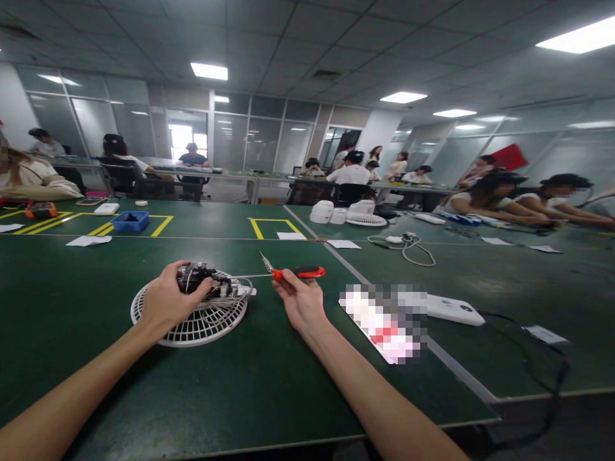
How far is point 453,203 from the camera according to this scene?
2188 mm

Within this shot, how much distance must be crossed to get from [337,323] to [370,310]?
71mm

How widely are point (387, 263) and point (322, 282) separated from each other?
0.293 metres

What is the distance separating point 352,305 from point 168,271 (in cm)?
36.9

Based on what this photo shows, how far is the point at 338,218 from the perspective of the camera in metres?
1.118

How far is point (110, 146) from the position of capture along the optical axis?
1.736 metres

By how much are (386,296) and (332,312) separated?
0.153 metres

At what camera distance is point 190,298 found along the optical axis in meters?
0.273

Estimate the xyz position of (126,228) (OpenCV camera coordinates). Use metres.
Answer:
(-0.626, -0.015, 0.572)

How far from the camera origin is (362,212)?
1.154 meters

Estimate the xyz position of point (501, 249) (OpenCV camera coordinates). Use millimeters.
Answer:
(845, 124, 1198)

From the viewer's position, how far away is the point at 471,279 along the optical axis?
2.524ft

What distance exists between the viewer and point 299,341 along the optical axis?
344 mm

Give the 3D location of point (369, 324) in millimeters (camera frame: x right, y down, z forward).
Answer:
(113, 243, 425)

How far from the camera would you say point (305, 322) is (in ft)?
1.036

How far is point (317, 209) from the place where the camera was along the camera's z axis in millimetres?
1073
